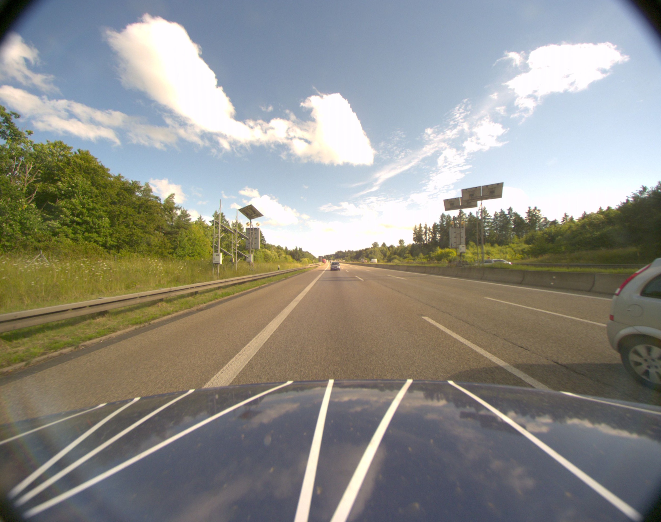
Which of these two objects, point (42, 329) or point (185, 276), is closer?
point (42, 329)

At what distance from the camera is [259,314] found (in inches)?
300

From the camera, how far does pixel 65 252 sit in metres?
15.9

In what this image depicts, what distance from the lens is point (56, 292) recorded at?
7693 millimetres

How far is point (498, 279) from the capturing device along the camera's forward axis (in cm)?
1511

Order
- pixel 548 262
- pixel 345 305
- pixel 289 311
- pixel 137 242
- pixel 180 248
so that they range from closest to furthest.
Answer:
pixel 289 311, pixel 345 305, pixel 548 262, pixel 137 242, pixel 180 248

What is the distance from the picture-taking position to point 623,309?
294cm

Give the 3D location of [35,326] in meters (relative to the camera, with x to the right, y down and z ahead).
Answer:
(-5.47, 1.16, 4.28)

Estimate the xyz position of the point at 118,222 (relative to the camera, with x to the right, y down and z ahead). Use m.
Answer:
(-38.70, -7.36, 42.15)

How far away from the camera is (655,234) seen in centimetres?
2384

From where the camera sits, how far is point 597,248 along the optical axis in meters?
37.1

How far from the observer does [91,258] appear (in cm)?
1691

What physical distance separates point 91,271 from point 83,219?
114ft

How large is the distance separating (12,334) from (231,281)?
8284 millimetres

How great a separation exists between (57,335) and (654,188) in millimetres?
46573

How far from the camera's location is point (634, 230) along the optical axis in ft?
81.2

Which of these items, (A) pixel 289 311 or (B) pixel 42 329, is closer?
(B) pixel 42 329

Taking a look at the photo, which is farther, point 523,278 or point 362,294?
point 523,278

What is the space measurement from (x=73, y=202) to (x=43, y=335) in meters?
42.6

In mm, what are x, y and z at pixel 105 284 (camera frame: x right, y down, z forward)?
(-9537, 862, 9775)

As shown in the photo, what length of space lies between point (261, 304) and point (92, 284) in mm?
6657

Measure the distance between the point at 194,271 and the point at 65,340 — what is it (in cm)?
1080

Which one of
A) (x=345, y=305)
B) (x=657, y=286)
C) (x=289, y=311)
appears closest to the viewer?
(x=657, y=286)
